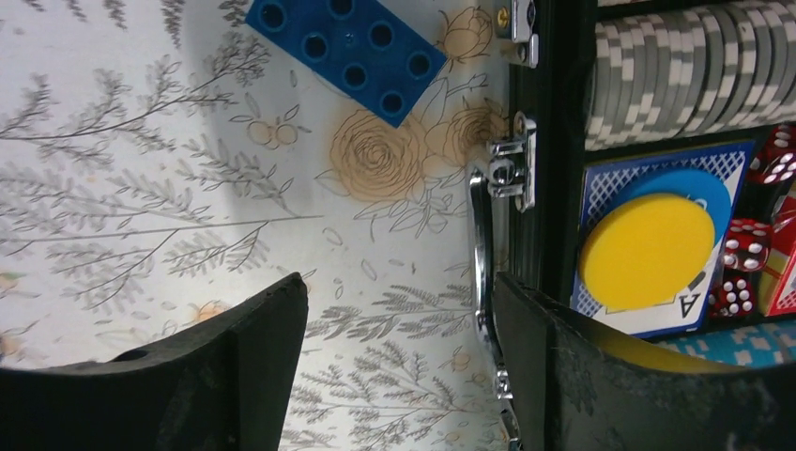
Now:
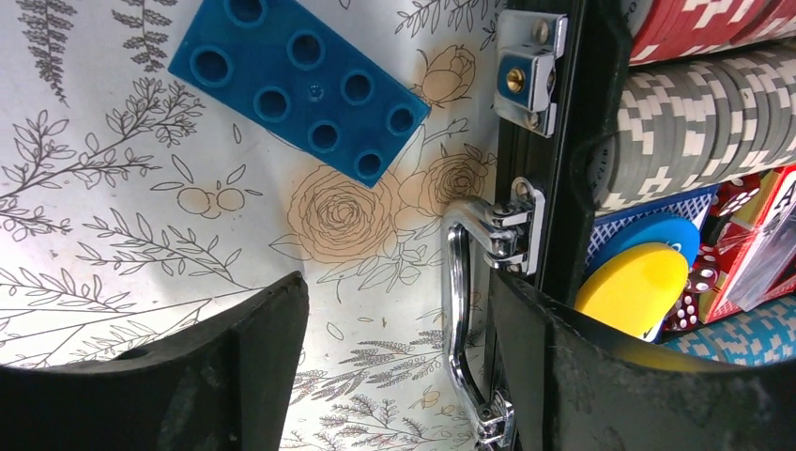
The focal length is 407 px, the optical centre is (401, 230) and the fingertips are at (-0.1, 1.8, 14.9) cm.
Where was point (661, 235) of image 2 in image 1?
[679, 186]
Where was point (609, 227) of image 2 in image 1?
[621, 175]
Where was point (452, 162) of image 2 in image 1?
[474, 115]
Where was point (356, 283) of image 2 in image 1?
[388, 224]
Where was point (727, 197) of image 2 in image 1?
[769, 160]
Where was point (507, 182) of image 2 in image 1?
[514, 125]
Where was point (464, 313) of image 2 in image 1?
[487, 274]
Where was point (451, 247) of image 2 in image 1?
[472, 196]
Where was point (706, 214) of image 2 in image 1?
[742, 177]
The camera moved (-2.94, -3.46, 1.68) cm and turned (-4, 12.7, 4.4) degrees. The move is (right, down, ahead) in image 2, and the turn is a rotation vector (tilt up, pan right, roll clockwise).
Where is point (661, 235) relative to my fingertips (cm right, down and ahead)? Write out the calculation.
Same point in image 1: (679, 186)
Lens distortion: small
Corrected for the turn = (679, 186) rotated by (4, -12.7, -4.4) degrees = (560, 148)
Shift in x = 560 − 661 = -101 px
Pixels from centre = 560 − 401 = 159 px
Depth = (focal length × move right − pixels from centre × move ahead) ÷ shift = (407 × (-2.94) − 159 × 1.68) ÷ (-101) = (-1196.58 − 267.12) ÷ (-101) = -1463.7 ÷ (-101) = 14.5 cm
Right of the camera = (x − centre x) × depth ÷ focal length = (661 − 401) × 14.5 ÷ 407 = 9.3 cm
Down from the camera = (y − centre y) × depth ÷ focal length = (235 − 230) × 14.5 ÷ 407 = 0.2 cm
From the fingertips = (right, down, depth) − fingertips = (9.3, 0.2, 14.5) − (-0.1, 1.8, 14.9) = (9.4, -1.6, -0.4) cm
If I closed now, would that point be between the fingertips? no
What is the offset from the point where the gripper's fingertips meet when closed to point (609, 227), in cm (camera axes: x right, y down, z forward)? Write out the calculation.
Same point in image 1: (621, 175)
Lens distortion: small
Corrected for the turn = (621, 175) rotated by (4, -12.7, -4.4) degrees = (512, 139)
Shift in x = 512 − 609 = -97 px
Pixels from centre = 512 − 401 = 111 px
Depth = (focal length × move right − pixels from centre × move ahead) ÷ shift = (407 × (-2.94) − 111 × 1.68) ÷ (-97) = (-1196.58 − 186.48) ÷ (-97) = -1383.06 ÷ (-97) = 14.3 cm
Right of the camera = (x − centre x) × depth ÷ focal length = (609 − 401) × 14.3 ÷ 407 = 7.3 cm
Down from the camera = (y − centre y) × depth ÷ focal length = (227 − 230) × 14.3 ÷ 407 = -0.1 cm
From the fingertips = (right, down, depth) − fingertips = (7.3, -0.1, 14.3) − (-0.1, 1.8, 14.9) = (7.4, -1.9, -0.6) cm
If I closed now, would that point be between the fingertips? no
